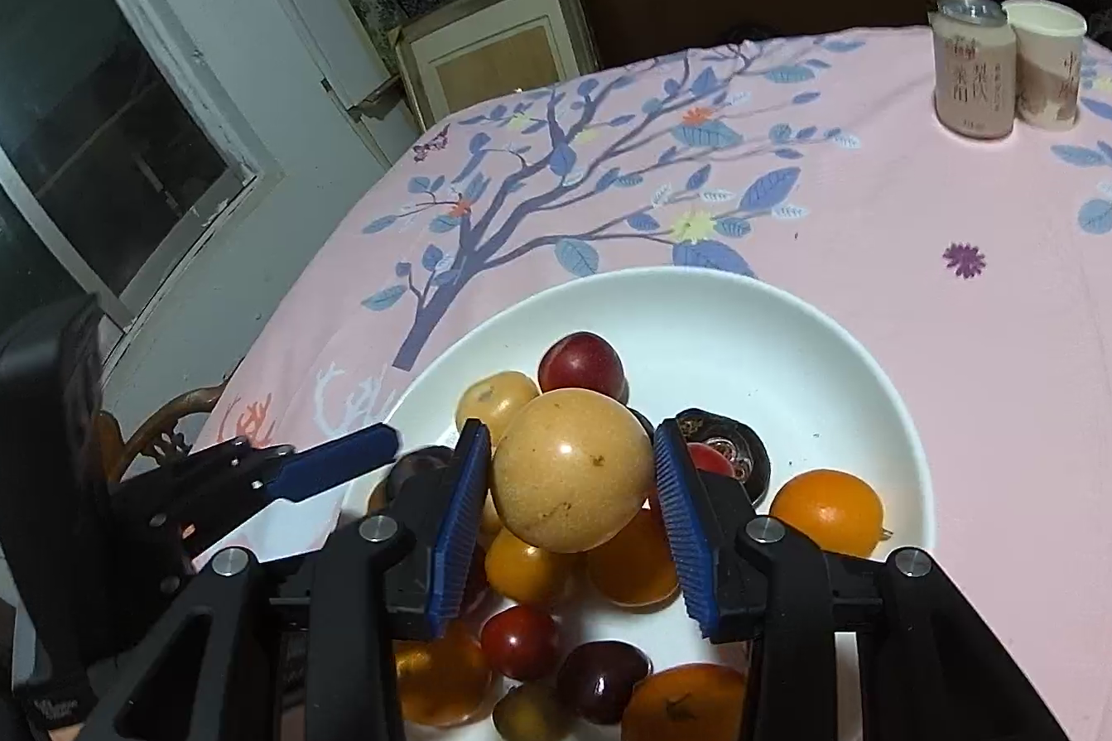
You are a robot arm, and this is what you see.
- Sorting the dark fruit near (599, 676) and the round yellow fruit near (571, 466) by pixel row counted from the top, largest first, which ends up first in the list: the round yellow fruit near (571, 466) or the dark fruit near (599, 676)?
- The dark fruit
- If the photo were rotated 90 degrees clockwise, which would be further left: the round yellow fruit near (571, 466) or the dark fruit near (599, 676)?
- The dark fruit
